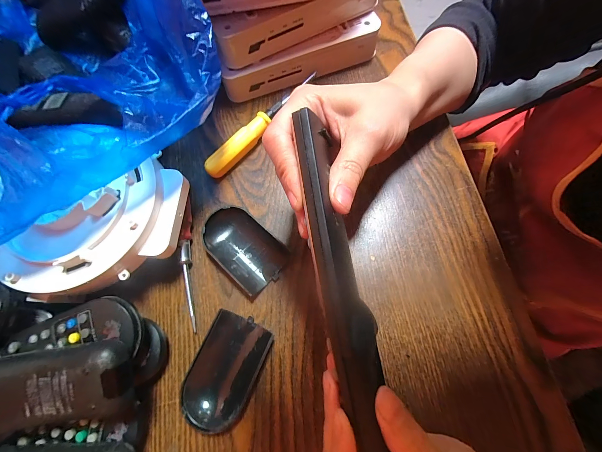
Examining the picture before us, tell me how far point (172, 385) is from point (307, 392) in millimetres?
109

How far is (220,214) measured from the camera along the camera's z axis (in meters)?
0.24

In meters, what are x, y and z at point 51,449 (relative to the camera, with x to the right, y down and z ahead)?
(-0.164, 0.146, 0.171)

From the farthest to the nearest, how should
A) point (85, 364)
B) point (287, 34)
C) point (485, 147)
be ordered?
point (485, 147) → point (287, 34) → point (85, 364)

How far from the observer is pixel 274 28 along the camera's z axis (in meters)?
0.25

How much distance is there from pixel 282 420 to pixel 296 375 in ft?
0.11

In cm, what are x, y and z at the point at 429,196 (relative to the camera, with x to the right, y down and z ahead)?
(12.3, -2.8, 25.0)

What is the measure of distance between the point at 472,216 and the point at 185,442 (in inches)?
12.01

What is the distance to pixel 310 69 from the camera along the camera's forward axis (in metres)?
0.29

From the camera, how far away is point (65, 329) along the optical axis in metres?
0.18

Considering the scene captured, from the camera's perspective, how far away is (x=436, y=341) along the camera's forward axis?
21.2 cm

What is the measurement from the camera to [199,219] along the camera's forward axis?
0.26 meters

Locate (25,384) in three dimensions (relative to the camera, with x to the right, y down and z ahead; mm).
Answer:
(-167, 96, 159)

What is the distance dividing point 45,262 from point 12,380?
7.4 centimetres

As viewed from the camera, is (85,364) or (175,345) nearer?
(85,364)

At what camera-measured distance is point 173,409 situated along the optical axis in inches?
8.13

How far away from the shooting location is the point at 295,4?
0.24 metres

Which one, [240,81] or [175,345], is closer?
[175,345]

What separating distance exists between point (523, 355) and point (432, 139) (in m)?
0.20

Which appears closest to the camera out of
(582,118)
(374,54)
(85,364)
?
(85,364)

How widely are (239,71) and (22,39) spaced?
12.60 inches

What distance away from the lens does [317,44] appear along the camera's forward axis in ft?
0.89

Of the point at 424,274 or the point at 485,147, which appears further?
the point at 485,147
